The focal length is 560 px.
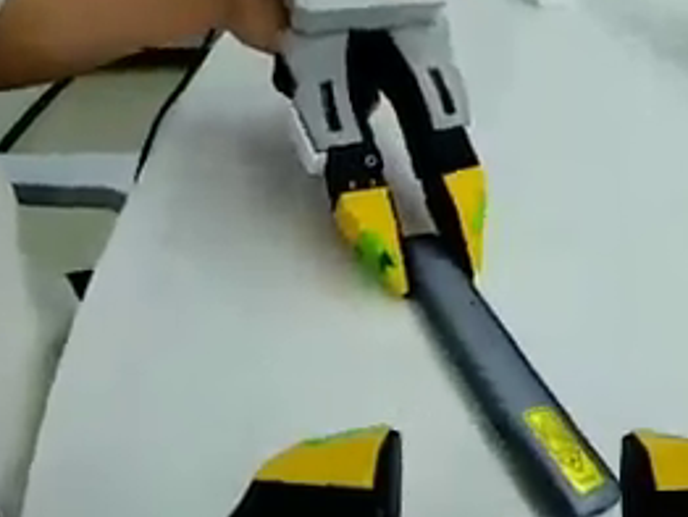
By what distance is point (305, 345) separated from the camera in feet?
0.720

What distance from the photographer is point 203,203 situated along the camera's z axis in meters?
0.289

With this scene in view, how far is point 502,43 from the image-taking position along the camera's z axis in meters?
0.499

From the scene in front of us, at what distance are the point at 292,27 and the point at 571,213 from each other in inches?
7.00

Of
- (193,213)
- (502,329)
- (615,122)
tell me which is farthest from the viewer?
(615,122)

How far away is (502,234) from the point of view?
10.68 inches

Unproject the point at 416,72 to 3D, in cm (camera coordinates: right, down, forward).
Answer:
(3.1, -8.6, 24.3)

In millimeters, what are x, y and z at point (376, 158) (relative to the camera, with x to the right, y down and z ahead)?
(14, -43, 235)

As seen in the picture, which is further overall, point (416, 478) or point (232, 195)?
point (232, 195)

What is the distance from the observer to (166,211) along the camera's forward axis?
0.283 m

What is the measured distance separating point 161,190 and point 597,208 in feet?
0.811

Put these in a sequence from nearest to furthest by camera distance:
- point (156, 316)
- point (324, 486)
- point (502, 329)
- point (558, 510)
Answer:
1. point (324, 486)
2. point (558, 510)
3. point (502, 329)
4. point (156, 316)

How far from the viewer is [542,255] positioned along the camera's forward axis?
25.9 cm

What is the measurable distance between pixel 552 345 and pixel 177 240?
18.1 centimetres

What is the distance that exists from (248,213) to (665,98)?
377 mm

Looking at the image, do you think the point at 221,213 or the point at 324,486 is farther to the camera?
the point at 221,213

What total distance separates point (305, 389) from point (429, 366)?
49 mm

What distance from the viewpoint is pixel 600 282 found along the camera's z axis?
24.3 cm

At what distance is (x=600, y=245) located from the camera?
263 mm

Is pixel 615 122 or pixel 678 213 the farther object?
pixel 615 122

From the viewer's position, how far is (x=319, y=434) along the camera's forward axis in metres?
0.188

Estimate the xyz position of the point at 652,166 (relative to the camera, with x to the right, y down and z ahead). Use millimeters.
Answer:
(205, -60, 325)

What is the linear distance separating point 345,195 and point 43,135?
6.907 ft
